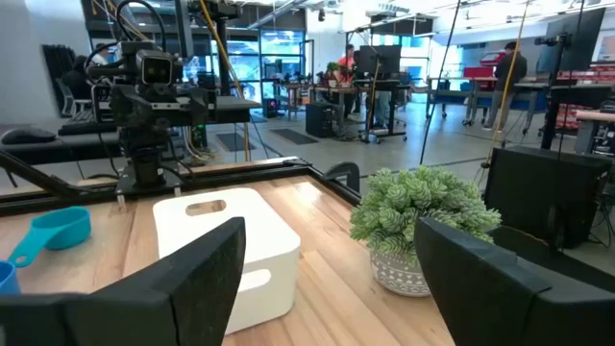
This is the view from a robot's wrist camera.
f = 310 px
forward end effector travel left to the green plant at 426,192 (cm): 20.4
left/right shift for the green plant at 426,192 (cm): right 11.6
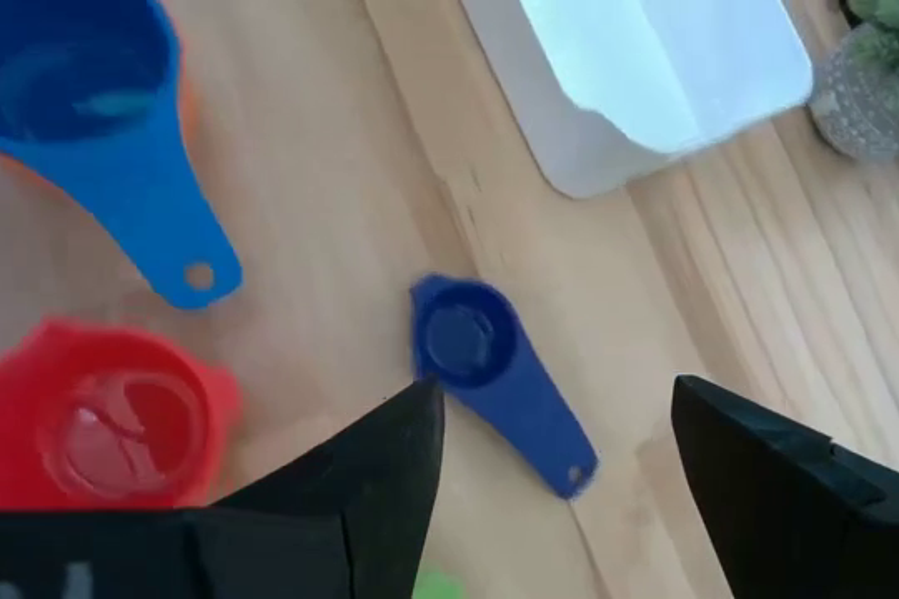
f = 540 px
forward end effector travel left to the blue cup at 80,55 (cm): 16.6
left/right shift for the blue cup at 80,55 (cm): left 20.6
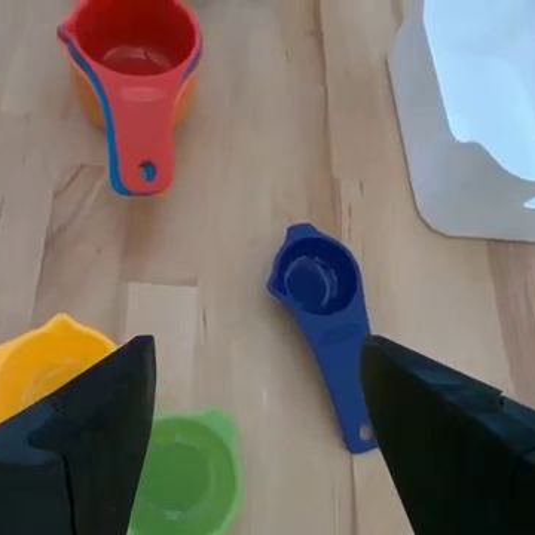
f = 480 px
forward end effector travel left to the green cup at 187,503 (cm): 8.0
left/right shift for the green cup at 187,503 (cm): left 2.6
